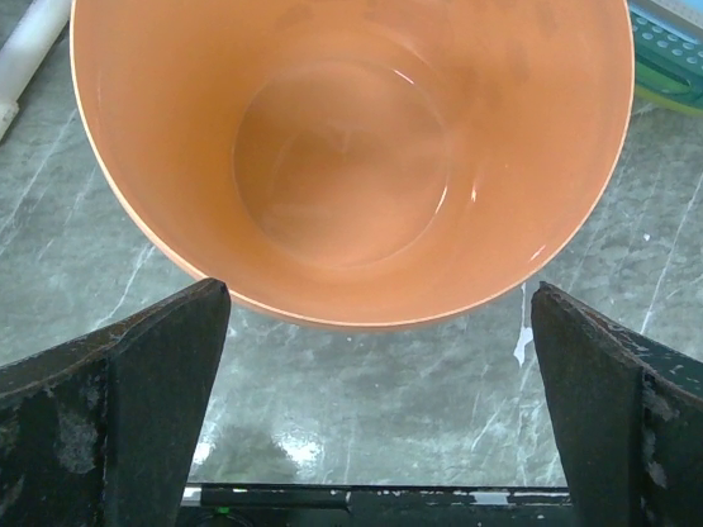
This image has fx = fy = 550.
The bucket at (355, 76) sits 35.6 centimetres from the gripper's fingertips.
